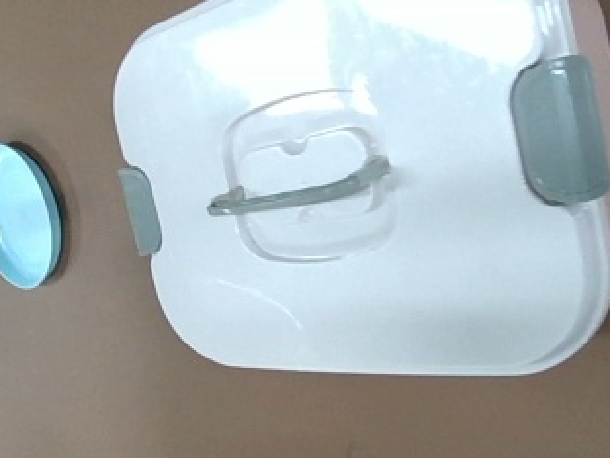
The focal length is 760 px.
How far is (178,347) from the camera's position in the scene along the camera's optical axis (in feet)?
2.65

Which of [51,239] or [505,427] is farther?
[51,239]

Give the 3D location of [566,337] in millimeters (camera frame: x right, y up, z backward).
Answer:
(125, -52, -363)

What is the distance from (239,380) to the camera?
2.489ft

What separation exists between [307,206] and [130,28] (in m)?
0.39

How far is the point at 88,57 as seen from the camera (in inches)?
31.31

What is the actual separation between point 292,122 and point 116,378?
21.91 inches

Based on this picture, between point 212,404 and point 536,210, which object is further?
point 212,404

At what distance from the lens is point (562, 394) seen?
21.20 inches

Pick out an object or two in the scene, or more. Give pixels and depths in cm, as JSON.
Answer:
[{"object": "white lidded box", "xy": [360, 186], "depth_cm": 41.2}]

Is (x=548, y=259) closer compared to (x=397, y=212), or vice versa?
(x=548, y=259)

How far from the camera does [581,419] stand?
0.53 m

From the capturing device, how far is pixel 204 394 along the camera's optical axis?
79.9 centimetres

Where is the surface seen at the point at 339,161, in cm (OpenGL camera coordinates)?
(1.9, 3.8, -42.8)

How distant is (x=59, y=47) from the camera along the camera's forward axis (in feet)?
2.71

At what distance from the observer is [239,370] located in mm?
756

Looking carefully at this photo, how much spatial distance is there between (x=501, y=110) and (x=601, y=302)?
10.2 centimetres

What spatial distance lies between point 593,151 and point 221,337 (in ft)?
0.95
